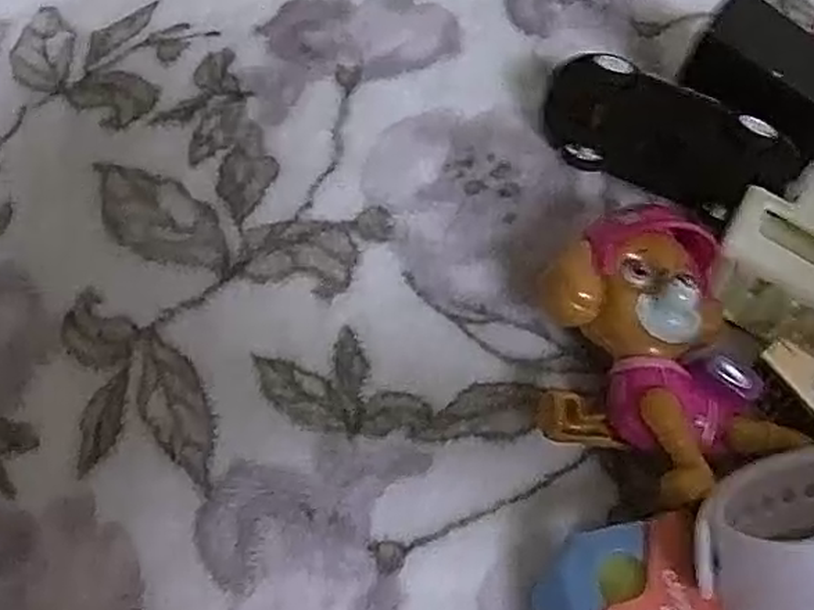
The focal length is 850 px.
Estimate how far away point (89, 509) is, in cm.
19.5
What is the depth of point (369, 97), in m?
0.249
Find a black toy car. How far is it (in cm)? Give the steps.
Location: (623, 121)
Endpoints: (548, 90), (782, 192)
Apparent size = √((782 − 548)² + (192 − 90)²) = 255 px
Real size ≈ 7.3 cm
Depth = focal length × real size / apparent size = 850 × 7.3 / 255 = 24.3 cm
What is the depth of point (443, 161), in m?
0.242
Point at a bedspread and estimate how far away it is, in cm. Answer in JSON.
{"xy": [22, 221], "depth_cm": 22.2}
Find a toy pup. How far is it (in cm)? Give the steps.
Location: (631, 284)
Endpoints: (583, 234), (701, 497)
Apparent size = √((701 − 583)² + (497 − 234)²) = 288 px
Real size ≈ 6.9 cm
Depth = focal length × real size / apparent size = 850 × 6.9 / 288 = 20.4 cm
